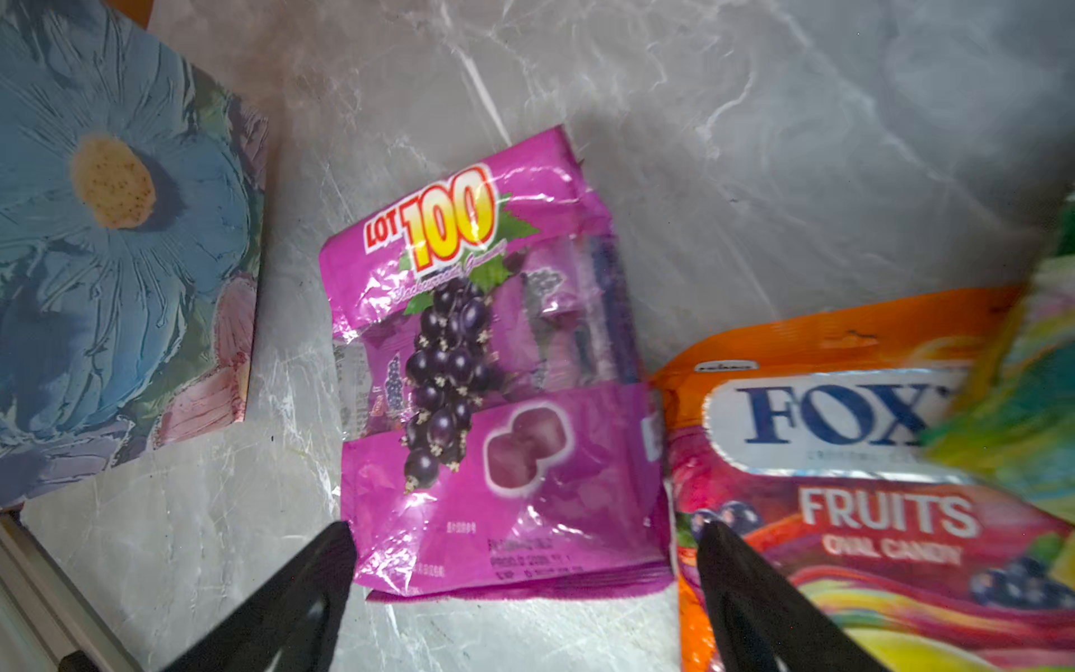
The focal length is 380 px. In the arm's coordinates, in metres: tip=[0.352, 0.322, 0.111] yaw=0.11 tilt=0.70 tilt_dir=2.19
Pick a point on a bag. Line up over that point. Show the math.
Bag: pixel (938, 568)
Going straight down, the gripper lands at: (562, 508)
Error right in the image ≈ 0.107 m
Error up in the image ≈ -0.013 m
Image right, in the arm's axes = (cos(yaw), sin(yaw)) = (cos(0.11), sin(0.11)) = (0.994, 0.110)
Image up, in the arm's axes = (-sin(yaw), cos(yaw)) = (-0.110, 0.994)
Move = error right × image right + error up × image up = 0.107 × (0.994, 0.110) + (-0.013) × (-0.110, 0.994) = (0.108, -0.001) m
Target = tip + move = (0.352, 0.322) + (0.108, -0.001) = (0.460, 0.321) m
Length of the move = √(0.108² + (-0.001)²) = 0.108 m
Lined up before moving (within 0.02 m)? 0.108 ≥ 0.02, so no
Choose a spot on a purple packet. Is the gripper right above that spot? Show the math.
Purple packet: pixel (501, 493)
Going straight down, the gripper lands at: (562, 508)
Error right in the image ≈ -0.023 m
Error up in the image ≈ 0.002 m
Image right, in the arm's axes = (cos(yaw), sin(yaw)) = (cos(0.11), sin(0.11)) = (0.994, 0.110)
Image up, in the arm's axes = (-sin(yaw), cos(yaw)) = (-0.110, 0.994)
Move = error right × image right + error up × image up = -0.023 × (0.994, 0.110) + 0.002 × (-0.110, 0.994) = (-0.023, -0.001) m
Target = tip + move = (0.352, 0.322) + (-0.023, -0.001) = (0.329, 0.321) m
Length of the move = √((-0.023)² + (-0.001)²) = 0.023 m
Lined up (within 0.02 m)? 0.023 ≥ 0.02, so no
